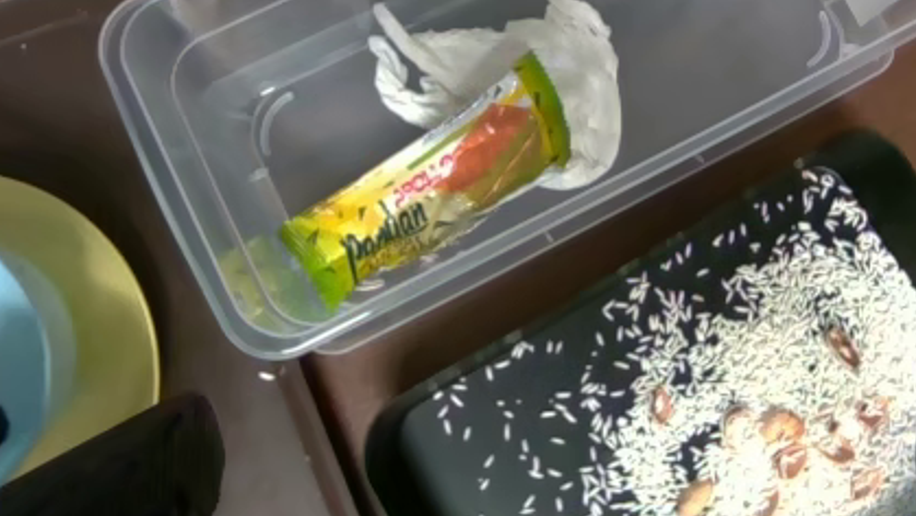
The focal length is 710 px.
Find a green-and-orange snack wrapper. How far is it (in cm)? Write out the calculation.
Position in the image: (423, 195)
Opposite edges: (408, 147), (465, 230)
Apparent span = sqrt((465 - 408)**2 + (230 - 147)**2) = 101 px
Real span ~ 4.3 cm
Depth = focal length * real span / apparent span = 710 * 4.3 / 101 = 30.2 cm
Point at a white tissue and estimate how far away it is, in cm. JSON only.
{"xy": [462, 60], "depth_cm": 31.8}
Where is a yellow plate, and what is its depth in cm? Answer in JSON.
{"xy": [1, 208], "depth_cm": 29.8}
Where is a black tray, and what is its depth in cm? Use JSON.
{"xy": [423, 475], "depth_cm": 31.5}
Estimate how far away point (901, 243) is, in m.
0.351
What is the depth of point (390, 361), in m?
0.324
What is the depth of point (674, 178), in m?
0.350
